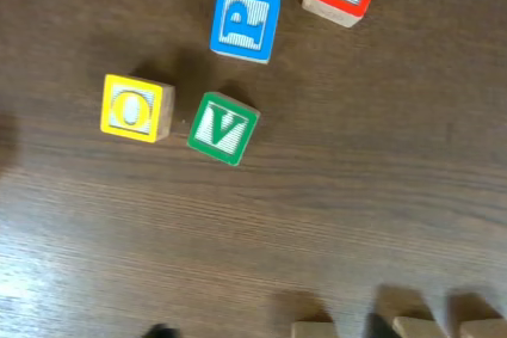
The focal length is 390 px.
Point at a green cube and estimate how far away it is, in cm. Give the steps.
Location: (226, 117)
Edges: (211, 155), (234, 99)
Apparent span = sqrt((234 - 211)^2 + (155 - 99)^2) = 61 px
Real span ≈ 3.2 cm
Distance = focal length * real span / apparent span = 390 * 3.2 / 61 = 20.5 cm
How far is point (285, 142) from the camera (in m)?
0.234
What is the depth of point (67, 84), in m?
0.230
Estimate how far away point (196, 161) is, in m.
0.240
